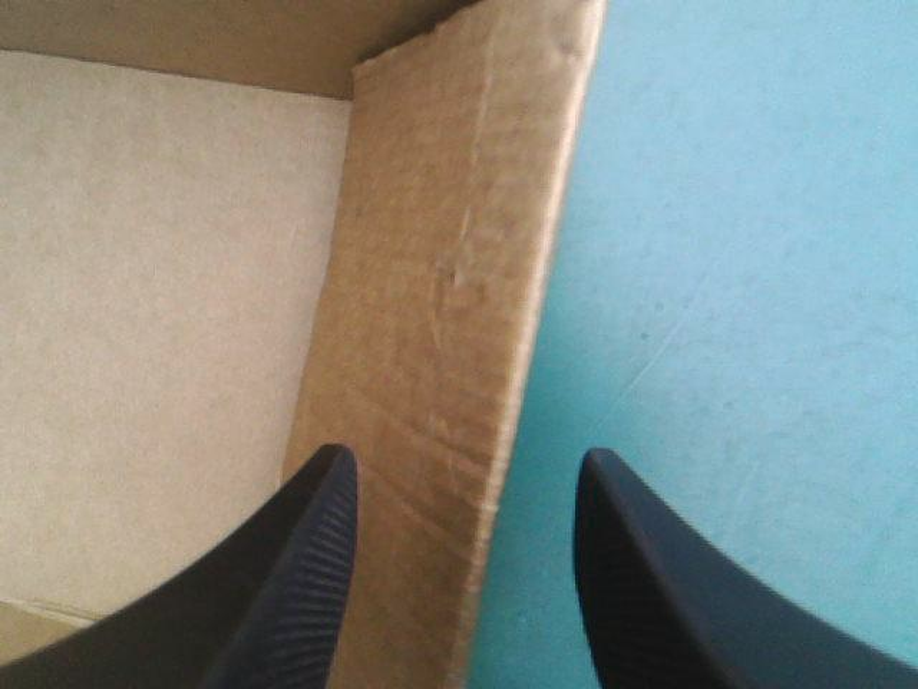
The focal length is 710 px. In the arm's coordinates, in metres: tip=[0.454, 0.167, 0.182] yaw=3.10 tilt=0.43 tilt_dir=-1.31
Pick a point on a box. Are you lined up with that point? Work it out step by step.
Box: at (266, 261)
Going straight down, the gripper lands at: (465, 497)
Gap right in the picture ≈ -0.075 m
Gap up in the picture ≈ 0.051 m
Picture right, in the arm's axes = (cos(yaw), sin(yaw)) = (cos(3.10), sin(3.10)) = (-0.999, 0.042)
Picture up, in the arm's axes = (-sin(yaw), cos(yaw)) = (-0.042, -0.999)
Move = gap right * picture right + gap up * picture up = -0.075 * (-0.999, 0.042) + 0.051 * (-0.042, -0.999) = (0.073, -0.054) m
Goal = tip + move = (0.454, 0.167) + (0.073, -0.054) = (0.527, 0.113) m
Length of the move = sqrt(0.073^2 + (-0.054)^2) = 0.091 m
Lined up (within 0.02 m)? 0.091 >= 0.02, so no
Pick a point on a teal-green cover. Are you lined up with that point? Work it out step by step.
Teal-green cover: at (727, 338)
Going straight down, the gripper lands at: (465, 497)
Gap right in the picture ≈ 0.066 m
Gap up in the picture ≈ 0.030 m
Picture right, in the arm's axes = (cos(yaw), sin(yaw)) = (cos(3.10), sin(3.10)) = (-0.999, 0.042)
Picture up, in the arm's axes = (-sin(yaw), cos(yaw)) = (-0.042, -0.999)
Move = gap right * picture right + gap up * picture up = 0.066 * (-0.999, 0.042) + 0.030 * (-0.042, -0.999) = (-0.067, -0.027) m
Goal = tip + move = (0.454, 0.167) + (-0.067, -0.027) = (0.387, 0.140) m
Length of the move = sqrt((-0.067)^2 + (-0.027)^2) = 0.072 m
Lined up (within 0.02 m)? 0.072 >= 0.02, so no
